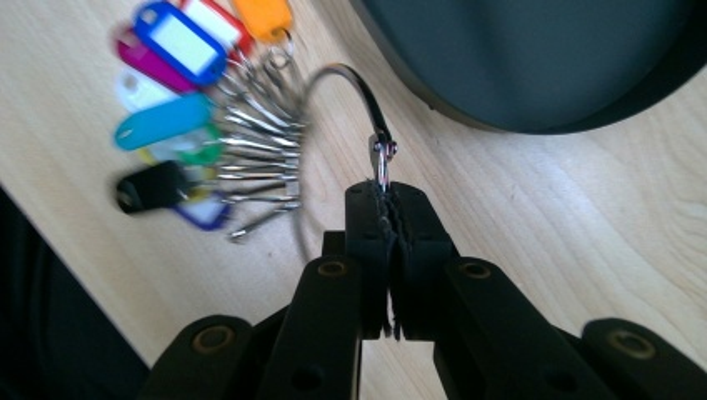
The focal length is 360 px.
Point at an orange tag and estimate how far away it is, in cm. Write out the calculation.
Position in the image: (270, 29)
Endpoints: (242, 21), (290, 21)
Size in pixels = 290 - 242 = 48 px
Physical size ≈ 2.2 cm
Depth = focal length * physical size / size in pixels = 360 * 2.2 / 48 = 16.5 cm
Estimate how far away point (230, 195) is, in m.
0.185
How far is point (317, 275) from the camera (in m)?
0.072
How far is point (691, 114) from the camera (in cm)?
17.3
